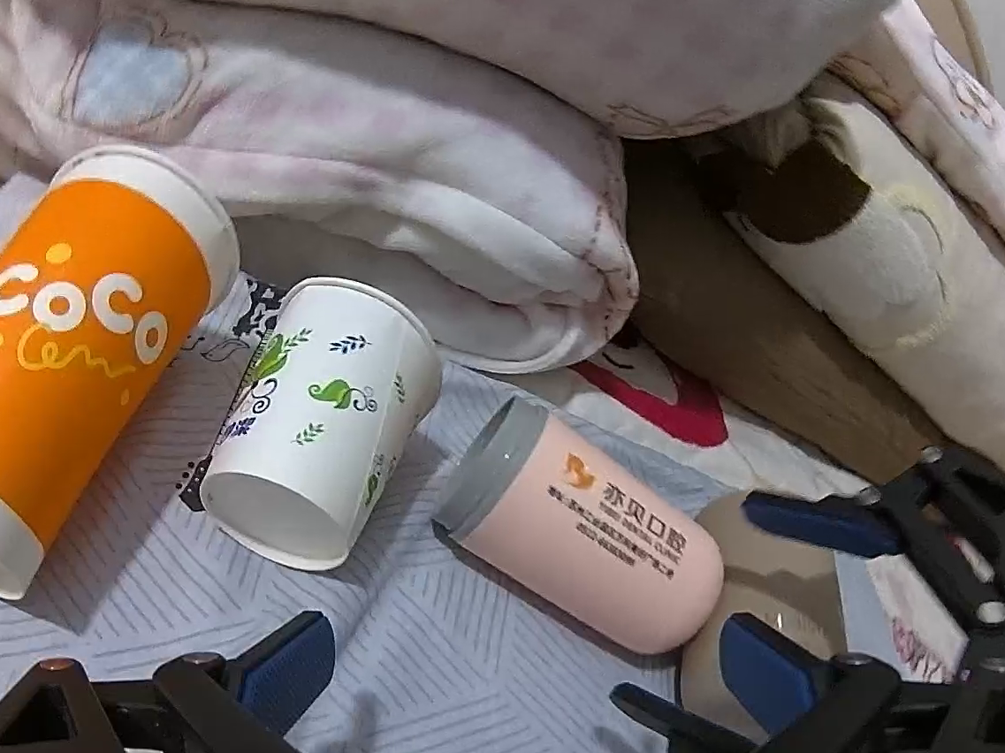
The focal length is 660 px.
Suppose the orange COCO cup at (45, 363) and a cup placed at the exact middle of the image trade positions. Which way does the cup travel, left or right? left
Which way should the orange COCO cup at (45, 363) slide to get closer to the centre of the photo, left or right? right
